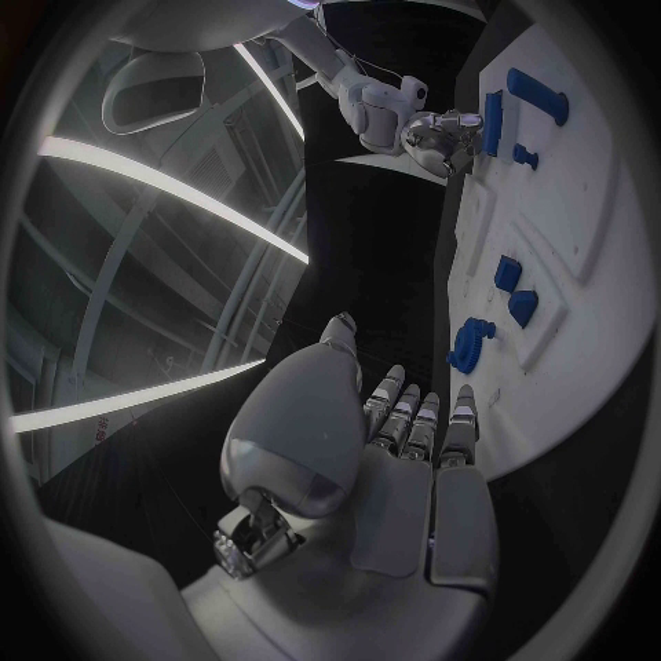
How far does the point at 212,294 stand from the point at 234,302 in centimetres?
32.7

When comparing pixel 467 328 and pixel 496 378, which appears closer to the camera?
pixel 496 378

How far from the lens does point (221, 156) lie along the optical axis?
175.9 centimetres

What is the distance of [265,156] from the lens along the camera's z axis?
2.138 m

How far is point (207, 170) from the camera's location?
1.677 meters

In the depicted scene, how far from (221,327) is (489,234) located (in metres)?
2.192

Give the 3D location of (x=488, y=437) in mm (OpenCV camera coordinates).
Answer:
(140, 76, 121)

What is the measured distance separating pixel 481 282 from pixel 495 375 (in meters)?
0.108

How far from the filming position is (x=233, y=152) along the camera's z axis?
186.4 cm

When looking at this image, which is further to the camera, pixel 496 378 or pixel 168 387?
pixel 168 387

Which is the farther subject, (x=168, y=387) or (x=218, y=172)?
(x=218, y=172)

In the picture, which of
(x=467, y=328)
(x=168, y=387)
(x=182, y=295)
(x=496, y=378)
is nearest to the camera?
(x=496, y=378)

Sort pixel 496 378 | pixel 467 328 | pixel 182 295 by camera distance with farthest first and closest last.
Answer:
pixel 182 295, pixel 467 328, pixel 496 378

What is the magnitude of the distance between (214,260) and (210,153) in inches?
46.38

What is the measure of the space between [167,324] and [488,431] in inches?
94.29

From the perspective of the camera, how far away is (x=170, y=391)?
3.478 feet

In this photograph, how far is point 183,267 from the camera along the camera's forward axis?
1598 mm

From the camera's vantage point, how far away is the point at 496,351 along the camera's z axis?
140 millimetres

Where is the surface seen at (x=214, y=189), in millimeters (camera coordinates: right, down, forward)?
(-1515, -1458, 1821)

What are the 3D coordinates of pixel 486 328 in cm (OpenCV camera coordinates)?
(13.8, -0.2, 13.2)

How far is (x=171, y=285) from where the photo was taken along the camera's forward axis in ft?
4.966

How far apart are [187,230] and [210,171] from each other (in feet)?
2.447

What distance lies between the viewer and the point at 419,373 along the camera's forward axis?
3.605 ft
